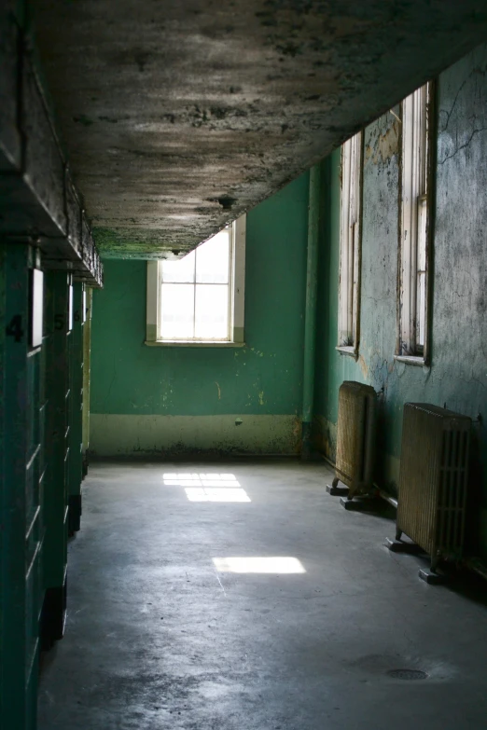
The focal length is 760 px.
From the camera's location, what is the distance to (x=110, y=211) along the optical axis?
3906 mm

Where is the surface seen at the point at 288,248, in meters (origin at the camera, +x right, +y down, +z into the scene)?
(0.52, -1.35, 8.80)

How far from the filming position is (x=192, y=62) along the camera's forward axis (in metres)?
1.55

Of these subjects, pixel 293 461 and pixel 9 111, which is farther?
pixel 293 461

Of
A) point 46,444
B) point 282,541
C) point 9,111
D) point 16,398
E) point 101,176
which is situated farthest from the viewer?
point 282,541

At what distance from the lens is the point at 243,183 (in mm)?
3078

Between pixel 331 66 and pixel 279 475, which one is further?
pixel 279 475

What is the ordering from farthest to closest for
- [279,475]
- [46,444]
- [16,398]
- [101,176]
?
1. [279,475]
2. [46,444]
3. [101,176]
4. [16,398]

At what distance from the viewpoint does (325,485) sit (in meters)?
7.40

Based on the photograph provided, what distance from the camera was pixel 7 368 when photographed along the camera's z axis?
2.21 m

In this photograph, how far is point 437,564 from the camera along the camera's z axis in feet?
15.2

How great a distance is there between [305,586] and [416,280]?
2702 millimetres

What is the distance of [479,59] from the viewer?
4.60 meters

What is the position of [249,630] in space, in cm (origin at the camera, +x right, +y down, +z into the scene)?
(3, 130, 371)

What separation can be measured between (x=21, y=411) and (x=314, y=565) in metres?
3.02

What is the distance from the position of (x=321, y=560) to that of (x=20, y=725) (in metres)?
2.86

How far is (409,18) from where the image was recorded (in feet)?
4.33

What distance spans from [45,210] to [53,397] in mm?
2041

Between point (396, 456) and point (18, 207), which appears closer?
point (18, 207)

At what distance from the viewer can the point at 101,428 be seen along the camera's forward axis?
854cm

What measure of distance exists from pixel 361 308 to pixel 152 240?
249 cm

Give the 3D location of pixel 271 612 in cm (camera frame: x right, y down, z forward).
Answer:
(14, 129, 397)

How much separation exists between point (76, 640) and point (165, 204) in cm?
210
